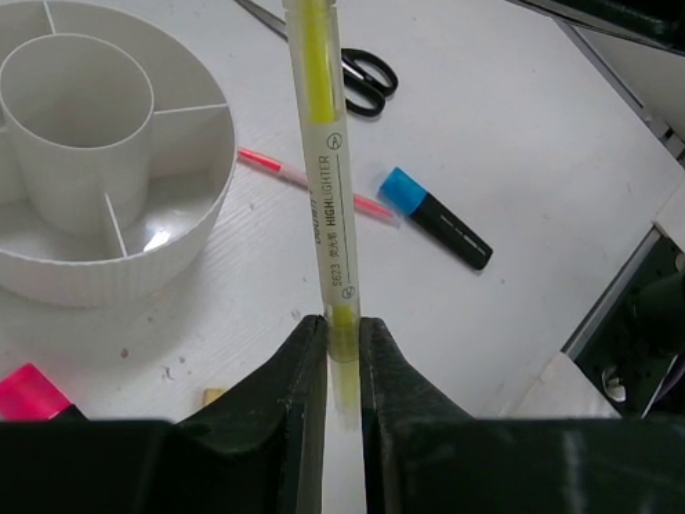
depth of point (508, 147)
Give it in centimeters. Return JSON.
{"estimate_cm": 49.9}
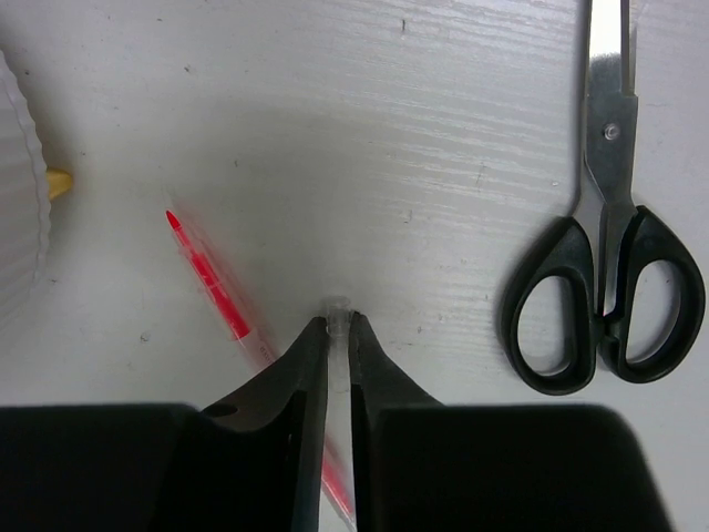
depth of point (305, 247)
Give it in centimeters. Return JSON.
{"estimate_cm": 14.0}
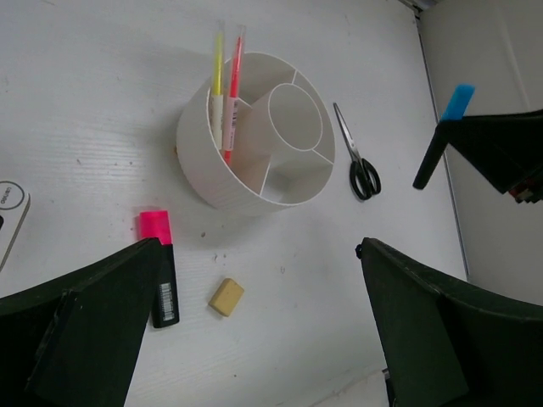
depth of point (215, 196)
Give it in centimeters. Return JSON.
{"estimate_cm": 30.3}
